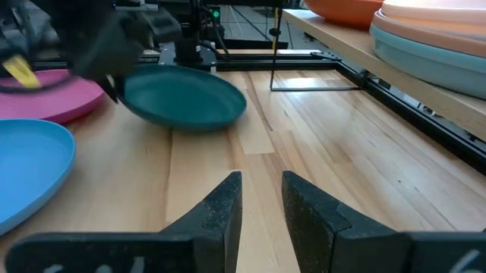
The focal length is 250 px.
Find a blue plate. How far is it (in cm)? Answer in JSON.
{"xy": [452, 69], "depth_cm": 13.5}
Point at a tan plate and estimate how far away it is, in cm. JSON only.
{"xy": [458, 44], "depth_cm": 12.7}
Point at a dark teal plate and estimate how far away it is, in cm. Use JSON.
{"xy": [183, 111], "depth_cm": 37.3}
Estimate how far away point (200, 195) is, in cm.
25.9
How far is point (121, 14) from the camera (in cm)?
24.9
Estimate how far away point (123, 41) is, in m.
0.241
